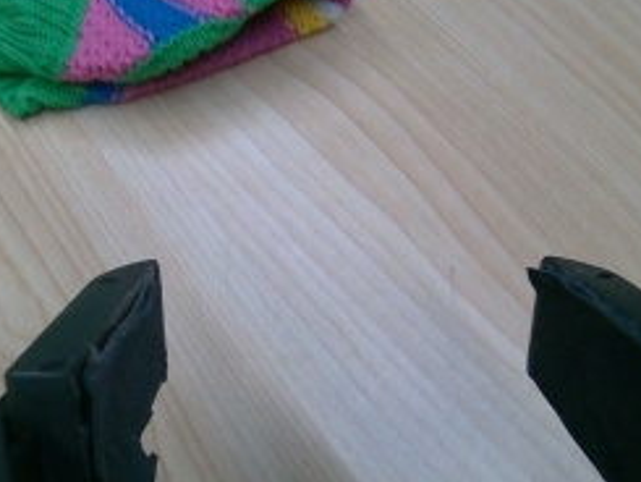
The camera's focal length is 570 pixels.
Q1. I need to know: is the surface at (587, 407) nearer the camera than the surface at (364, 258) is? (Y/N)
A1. Y

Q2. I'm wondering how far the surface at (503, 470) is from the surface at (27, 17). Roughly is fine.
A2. 18 centimetres

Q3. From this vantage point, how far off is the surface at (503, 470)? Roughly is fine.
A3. 15 centimetres

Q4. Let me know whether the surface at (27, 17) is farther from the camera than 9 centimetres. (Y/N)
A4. Y

